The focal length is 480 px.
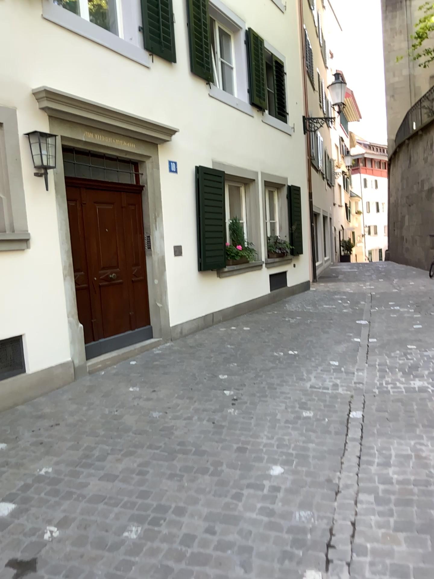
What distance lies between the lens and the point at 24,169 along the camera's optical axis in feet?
14.3

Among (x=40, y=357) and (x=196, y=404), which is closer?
(x=196, y=404)

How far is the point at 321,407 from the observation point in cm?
397

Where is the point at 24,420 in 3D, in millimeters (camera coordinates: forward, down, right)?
(3855, 1063, -1545)

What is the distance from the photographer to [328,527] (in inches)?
94.4

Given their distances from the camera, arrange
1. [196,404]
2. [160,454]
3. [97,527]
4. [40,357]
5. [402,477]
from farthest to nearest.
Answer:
[40,357]
[196,404]
[160,454]
[402,477]
[97,527]

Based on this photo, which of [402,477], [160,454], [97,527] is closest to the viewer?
[97,527]

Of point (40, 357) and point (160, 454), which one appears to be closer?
point (160, 454)

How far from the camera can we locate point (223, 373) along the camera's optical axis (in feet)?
16.2

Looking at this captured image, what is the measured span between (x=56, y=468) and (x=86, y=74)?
12.3 ft

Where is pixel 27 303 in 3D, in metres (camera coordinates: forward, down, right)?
(4.40, 0.14, -1.74)

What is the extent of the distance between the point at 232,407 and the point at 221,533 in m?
1.67

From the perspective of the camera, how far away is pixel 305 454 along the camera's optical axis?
3166 millimetres

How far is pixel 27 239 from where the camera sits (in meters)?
4.36

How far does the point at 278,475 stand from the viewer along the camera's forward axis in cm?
292

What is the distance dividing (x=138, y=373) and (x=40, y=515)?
2.42m

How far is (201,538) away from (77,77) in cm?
427

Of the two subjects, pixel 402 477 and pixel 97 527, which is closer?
pixel 97 527

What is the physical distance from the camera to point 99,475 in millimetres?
2959

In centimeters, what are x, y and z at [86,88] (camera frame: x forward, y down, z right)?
(480, -199, -132)

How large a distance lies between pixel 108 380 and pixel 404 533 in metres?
3.18

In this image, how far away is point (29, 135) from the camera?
14.4 feet

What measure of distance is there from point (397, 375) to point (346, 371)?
1.64 ft
